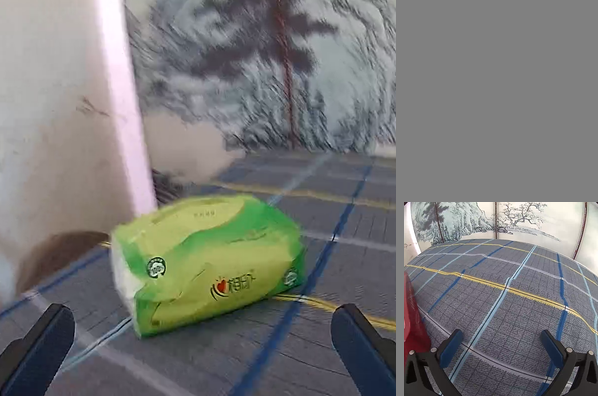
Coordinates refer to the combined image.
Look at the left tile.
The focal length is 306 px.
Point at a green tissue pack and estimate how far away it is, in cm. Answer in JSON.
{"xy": [206, 262], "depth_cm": 19.9}
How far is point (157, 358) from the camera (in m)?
0.179
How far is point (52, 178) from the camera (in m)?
0.812
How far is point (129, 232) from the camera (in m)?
0.236
